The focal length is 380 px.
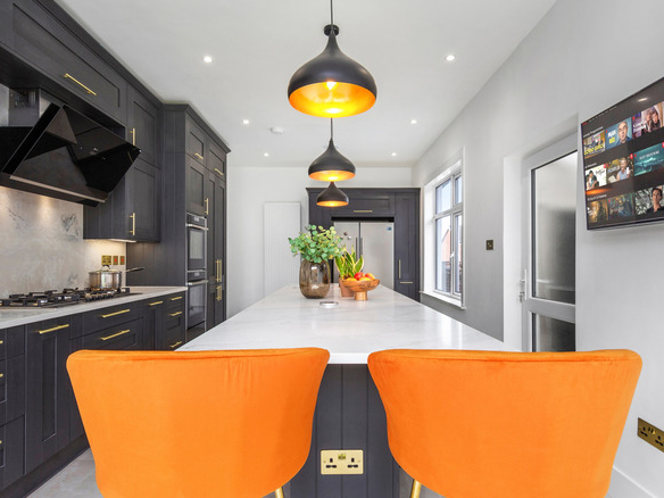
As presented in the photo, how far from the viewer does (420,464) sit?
82cm

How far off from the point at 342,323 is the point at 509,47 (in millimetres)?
2484

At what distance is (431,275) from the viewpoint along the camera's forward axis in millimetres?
5665

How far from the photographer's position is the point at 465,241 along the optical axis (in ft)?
12.8

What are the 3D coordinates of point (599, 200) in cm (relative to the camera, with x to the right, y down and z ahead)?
(127, -23, 179)

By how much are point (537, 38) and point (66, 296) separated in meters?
3.39

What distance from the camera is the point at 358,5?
2.30 metres

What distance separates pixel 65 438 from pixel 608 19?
3513mm

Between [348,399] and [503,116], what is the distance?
2651 mm

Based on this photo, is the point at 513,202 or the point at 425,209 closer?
the point at 513,202

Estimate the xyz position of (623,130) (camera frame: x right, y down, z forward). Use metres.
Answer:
(1.25, -0.51, 1.61)

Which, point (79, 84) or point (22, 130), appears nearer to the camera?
point (22, 130)

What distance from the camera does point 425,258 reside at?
5666mm

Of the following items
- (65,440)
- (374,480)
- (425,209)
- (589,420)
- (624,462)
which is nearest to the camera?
(589,420)

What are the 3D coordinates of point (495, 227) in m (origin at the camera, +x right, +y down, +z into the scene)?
(1.37, -0.18, 3.18)

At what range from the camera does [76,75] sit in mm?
2569

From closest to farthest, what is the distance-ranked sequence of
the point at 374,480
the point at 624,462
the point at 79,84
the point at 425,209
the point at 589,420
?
the point at 589,420, the point at 374,480, the point at 624,462, the point at 79,84, the point at 425,209

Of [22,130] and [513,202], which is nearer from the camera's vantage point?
[22,130]

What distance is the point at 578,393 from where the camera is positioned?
680 millimetres

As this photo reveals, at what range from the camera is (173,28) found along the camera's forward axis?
2.58 m

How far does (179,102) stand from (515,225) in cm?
330

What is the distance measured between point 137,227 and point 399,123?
295 cm

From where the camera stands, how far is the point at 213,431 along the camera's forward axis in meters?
0.75
